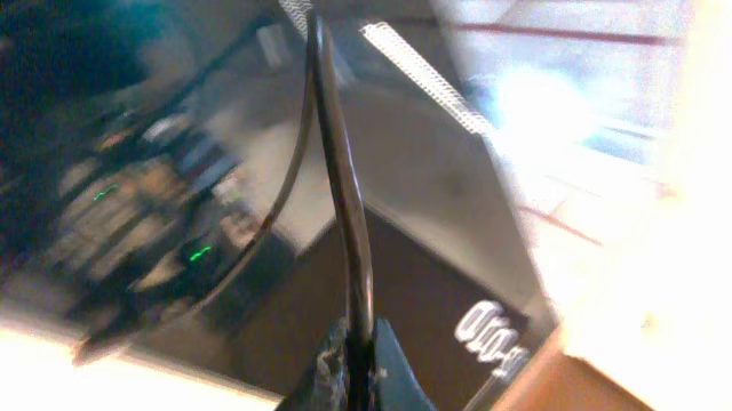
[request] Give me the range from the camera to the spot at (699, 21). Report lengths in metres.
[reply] I'd say 0.756 m.
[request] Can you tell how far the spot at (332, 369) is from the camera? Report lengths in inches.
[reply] It's 2.6 in away.
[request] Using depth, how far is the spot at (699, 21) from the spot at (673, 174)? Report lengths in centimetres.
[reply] Best guess: 36.3 cm.
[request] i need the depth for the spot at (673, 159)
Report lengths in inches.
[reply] It's about 36.3 in away.
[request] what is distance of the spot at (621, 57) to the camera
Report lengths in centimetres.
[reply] It's 105.7 cm away.
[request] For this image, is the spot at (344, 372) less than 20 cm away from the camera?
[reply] yes
